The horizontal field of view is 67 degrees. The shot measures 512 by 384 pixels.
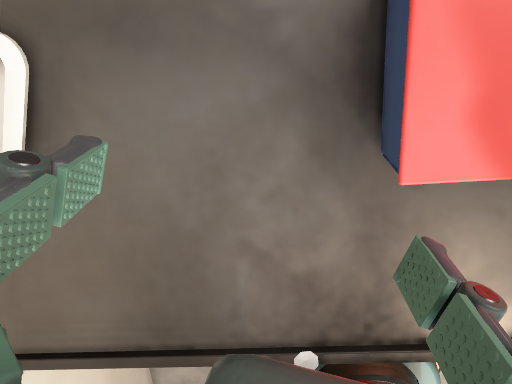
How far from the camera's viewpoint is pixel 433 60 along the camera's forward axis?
212mm

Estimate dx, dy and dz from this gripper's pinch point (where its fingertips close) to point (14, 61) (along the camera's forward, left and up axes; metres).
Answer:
(0.095, 0.168, 0.099)

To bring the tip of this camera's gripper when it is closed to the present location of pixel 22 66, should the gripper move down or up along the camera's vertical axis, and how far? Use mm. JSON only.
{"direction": "up", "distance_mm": 96}

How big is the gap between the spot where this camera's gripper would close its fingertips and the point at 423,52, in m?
0.129

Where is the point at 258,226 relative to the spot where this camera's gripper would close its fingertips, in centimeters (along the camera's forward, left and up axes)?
(15.5, -0.1, -2.0)

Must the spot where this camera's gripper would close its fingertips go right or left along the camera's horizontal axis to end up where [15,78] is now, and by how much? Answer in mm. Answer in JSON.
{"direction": "left", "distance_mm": 170}

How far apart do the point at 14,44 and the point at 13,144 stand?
2.85 inches

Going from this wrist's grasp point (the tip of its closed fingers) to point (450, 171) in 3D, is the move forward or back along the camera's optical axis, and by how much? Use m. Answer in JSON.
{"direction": "forward", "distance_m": 0.063}

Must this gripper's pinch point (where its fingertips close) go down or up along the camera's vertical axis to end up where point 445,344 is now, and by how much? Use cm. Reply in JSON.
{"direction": "down", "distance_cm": 4.3}

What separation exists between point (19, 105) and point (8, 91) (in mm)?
11

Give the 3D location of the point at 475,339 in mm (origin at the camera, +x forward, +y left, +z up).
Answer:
(122, -69, -47)

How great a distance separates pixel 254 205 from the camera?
320mm

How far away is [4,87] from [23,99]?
15 millimetres

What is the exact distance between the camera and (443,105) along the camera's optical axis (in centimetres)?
22.1

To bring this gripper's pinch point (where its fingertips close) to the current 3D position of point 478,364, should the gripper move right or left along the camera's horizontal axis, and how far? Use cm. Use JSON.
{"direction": "right", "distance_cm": 6.7}

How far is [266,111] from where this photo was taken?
290 mm

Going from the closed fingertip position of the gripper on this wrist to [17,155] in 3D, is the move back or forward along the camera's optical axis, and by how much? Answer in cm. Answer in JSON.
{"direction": "back", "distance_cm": 4.7}

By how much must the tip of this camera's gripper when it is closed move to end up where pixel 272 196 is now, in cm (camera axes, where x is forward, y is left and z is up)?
(14.4, -1.2, 0.6)

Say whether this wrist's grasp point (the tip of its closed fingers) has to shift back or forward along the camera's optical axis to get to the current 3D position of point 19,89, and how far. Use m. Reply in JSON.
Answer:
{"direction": "forward", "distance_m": 0.102}

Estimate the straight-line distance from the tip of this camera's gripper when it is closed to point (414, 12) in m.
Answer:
0.135
